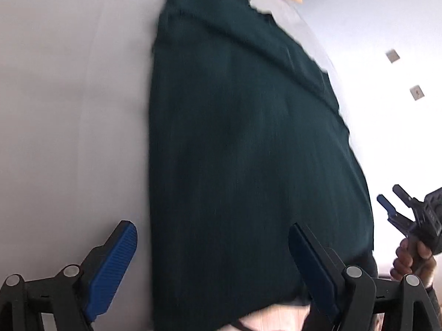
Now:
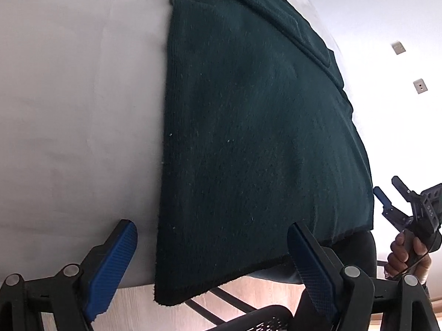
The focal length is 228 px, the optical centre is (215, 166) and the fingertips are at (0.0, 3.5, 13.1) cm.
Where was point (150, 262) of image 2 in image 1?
[148, 303]
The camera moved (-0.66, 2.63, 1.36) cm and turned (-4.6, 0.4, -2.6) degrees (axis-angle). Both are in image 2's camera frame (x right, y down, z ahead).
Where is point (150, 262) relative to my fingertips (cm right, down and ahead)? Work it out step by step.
In image 1: (148, 303)
Lens distortion: too large to triangulate
Depth ≈ 12.0 cm
Right of the camera ≈ -3.8 cm
Down from the camera ≈ 5.6 cm
Offset = (right, down, depth) - fingertips = (-3.8, 5.6, 12.0) - (0.0, 3.5, 13.1) = (-3.8, 2.1, -1.1) cm
Between the fingers? maybe
